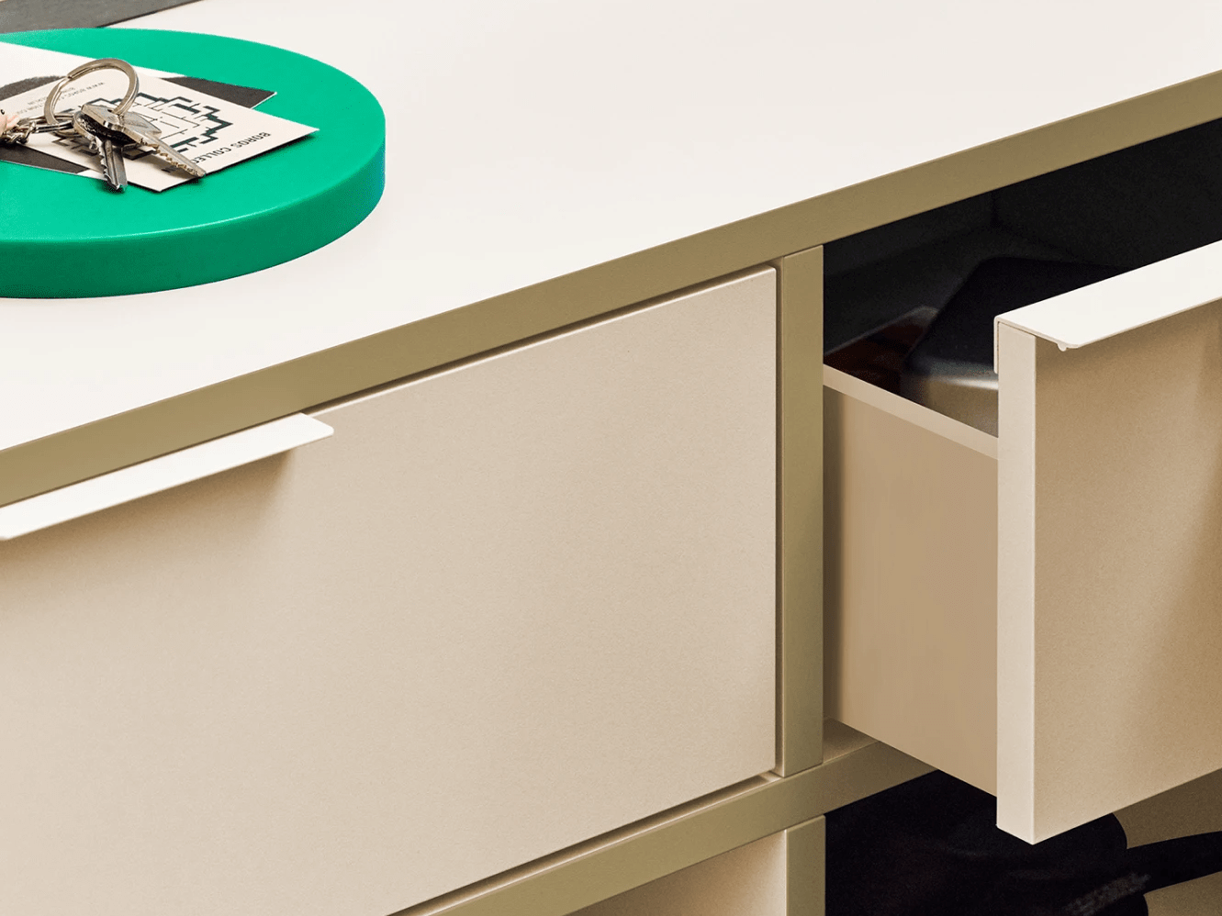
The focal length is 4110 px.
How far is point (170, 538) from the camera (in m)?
1.659
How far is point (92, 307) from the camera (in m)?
1.717
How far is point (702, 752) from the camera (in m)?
1.861
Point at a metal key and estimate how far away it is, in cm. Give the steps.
Location: (135, 136)
Endpoints: (80, 108), (204, 173)
Size in pixels = sqrt((204 - 80)**2 + (173 - 108)**2) = 140 px
Real size ~ 6.0 cm
Distance = focal length * real size / size in pixels = 4110 * 6.0 / 140 = 176.1 cm
